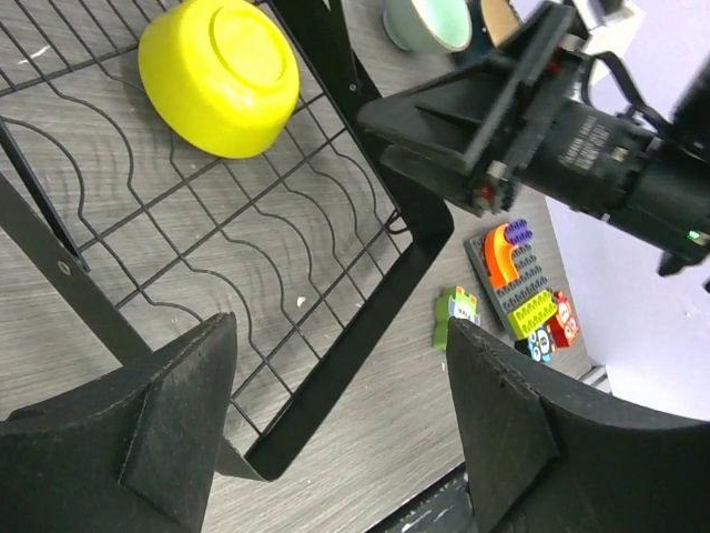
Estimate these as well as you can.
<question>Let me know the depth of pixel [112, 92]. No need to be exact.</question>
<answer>30 cm</answer>
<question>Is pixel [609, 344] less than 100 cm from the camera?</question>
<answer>yes</answer>
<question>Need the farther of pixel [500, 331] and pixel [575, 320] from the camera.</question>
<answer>pixel [575, 320]</answer>
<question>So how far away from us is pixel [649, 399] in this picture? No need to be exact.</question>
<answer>72 cm</answer>
